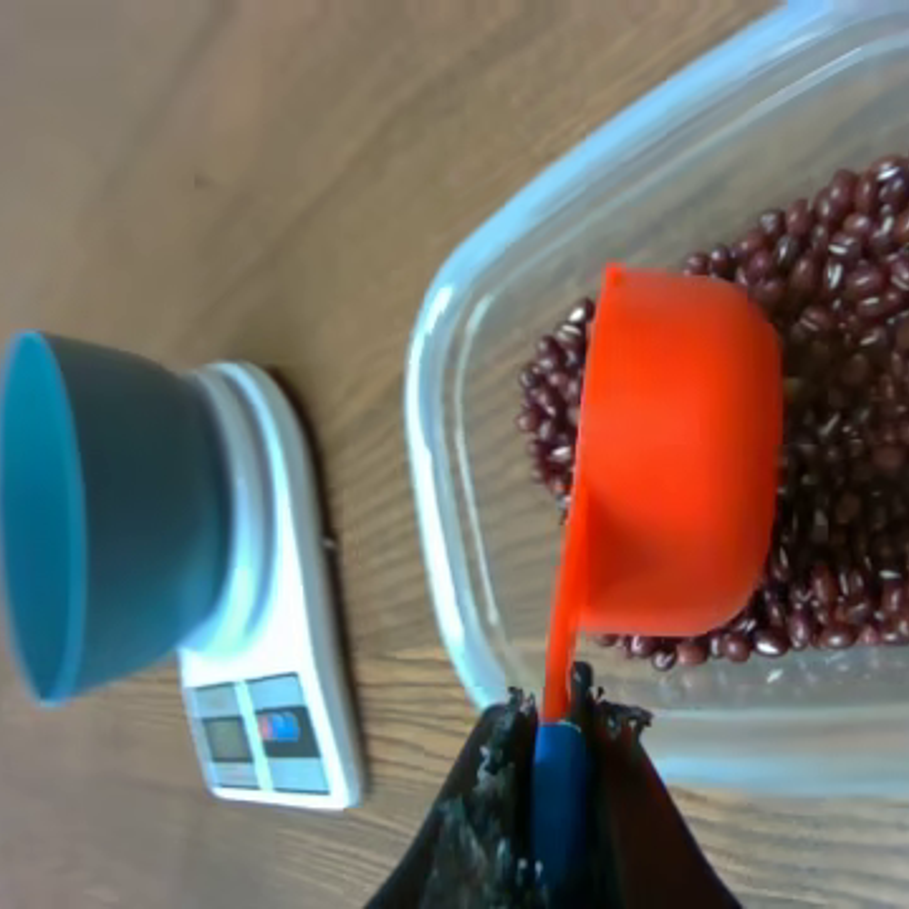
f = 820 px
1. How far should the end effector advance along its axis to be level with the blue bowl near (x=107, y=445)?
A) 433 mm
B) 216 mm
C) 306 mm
B) 216 mm
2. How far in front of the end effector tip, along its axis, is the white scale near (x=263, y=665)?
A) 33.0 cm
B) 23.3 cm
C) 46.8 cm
B) 23.3 cm
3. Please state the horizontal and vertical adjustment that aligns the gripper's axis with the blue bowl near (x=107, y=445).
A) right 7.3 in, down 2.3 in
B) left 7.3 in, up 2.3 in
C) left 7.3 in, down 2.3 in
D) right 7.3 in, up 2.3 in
C) left 7.3 in, down 2.3 in
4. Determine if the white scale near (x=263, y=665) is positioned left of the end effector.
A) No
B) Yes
B) Yes
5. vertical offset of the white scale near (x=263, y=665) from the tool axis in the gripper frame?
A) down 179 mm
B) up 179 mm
A) down 179 mm
